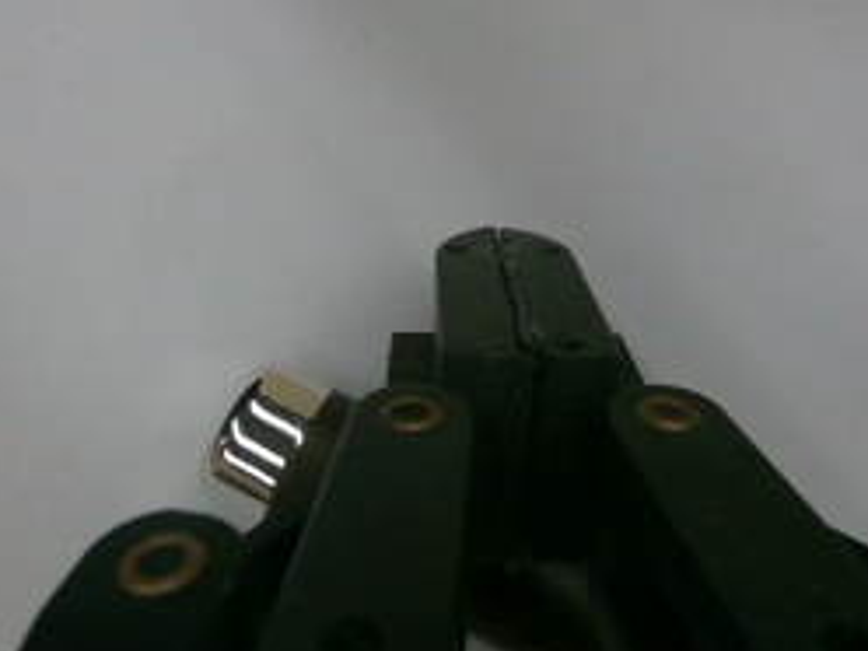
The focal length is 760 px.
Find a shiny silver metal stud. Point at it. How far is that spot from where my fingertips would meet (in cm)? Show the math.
Where the fingertips would meet: pixel (492, 292), depth ≈ 11.2 cm
Shiny silver metal stud: pixel (264, 439), depth ≈ 8.6 cm
Ahead = object depth - fingertip depth = 8.6 - 11.2 = -2.6 cm
Right of the fingertips ≈ -2.8 cm
Down from the fingertips ≈ 1.5 cm
Straight-line distance = √(ahead² + right² + down²) = √((-2.6)² + (-2.8)² + 1.5²) = 4.1 cm
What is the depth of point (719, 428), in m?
0.068
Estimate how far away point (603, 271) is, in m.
0.121
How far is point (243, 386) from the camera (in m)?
0.110
